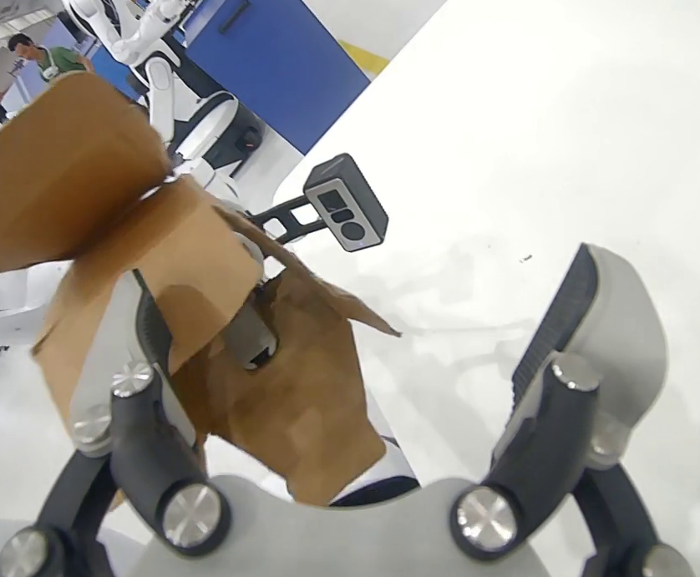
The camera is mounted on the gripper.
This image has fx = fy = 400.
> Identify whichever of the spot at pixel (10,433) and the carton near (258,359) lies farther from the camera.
the spot at pixel (10,433)
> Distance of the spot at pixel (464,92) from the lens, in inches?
It's about 21.2 inches away.
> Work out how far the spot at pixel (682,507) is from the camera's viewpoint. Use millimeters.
Around 260 millimeters.
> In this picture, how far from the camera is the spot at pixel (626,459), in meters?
Its depth is about 0.288 meters.
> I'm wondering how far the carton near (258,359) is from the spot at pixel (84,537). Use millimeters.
About 122 millimeters, straight-line.
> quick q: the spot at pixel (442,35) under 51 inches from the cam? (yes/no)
yes
